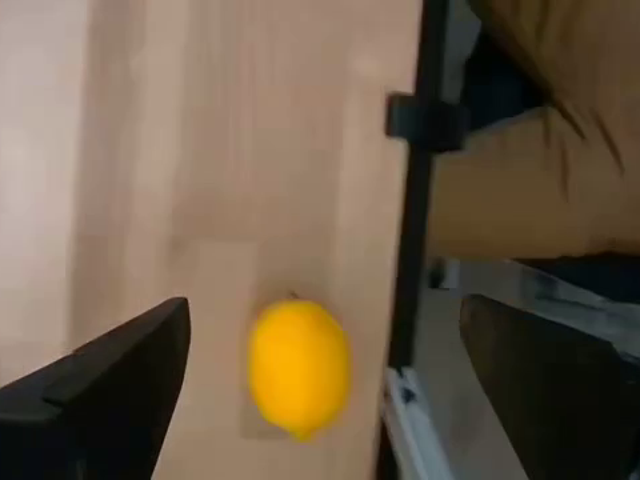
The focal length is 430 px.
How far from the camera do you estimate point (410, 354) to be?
0.284m

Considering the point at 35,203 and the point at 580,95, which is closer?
the point at 35,203

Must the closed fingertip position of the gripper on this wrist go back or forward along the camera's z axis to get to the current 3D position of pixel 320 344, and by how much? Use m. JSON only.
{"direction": "forward", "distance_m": 0.104}

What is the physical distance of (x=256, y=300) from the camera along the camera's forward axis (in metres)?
0.241

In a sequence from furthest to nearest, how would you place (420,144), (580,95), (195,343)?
(580,95) → (420,144) → (195,343)

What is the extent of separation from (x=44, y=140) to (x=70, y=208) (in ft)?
0.110

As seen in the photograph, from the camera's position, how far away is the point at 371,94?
0.261 metres

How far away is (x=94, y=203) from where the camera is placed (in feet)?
0.667

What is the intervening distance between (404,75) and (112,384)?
0.251 metres

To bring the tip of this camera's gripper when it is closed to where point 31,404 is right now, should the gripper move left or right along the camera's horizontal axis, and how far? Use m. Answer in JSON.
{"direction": "left", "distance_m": 0.038}

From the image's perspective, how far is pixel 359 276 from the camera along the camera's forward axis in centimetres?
26.6

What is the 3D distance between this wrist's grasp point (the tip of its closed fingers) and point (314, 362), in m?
0.108

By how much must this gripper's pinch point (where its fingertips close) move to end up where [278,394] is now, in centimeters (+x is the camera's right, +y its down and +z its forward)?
(-2.1, 5.5, 9.8)

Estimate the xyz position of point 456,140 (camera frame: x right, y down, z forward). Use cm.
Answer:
(8.5, -6.2, 27.9)

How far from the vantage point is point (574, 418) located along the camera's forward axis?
0.244ft

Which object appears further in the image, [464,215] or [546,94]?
[546,94]

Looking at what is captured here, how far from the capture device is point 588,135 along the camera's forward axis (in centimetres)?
54.5

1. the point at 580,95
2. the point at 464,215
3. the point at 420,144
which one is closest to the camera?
the point at 420,144

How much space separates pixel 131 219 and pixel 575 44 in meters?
0.565

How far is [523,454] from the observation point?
87mm

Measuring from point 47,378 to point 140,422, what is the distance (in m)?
0.025

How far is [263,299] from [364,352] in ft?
0.249

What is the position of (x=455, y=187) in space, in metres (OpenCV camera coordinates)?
(0.151, -0.059, 0.501)

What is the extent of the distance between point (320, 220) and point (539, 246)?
0.394 metres

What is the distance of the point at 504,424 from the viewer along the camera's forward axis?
0.093m

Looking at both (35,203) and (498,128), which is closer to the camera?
(35,203)

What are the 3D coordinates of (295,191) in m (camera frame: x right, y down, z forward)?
(-0.015, -0.028, 0.246)
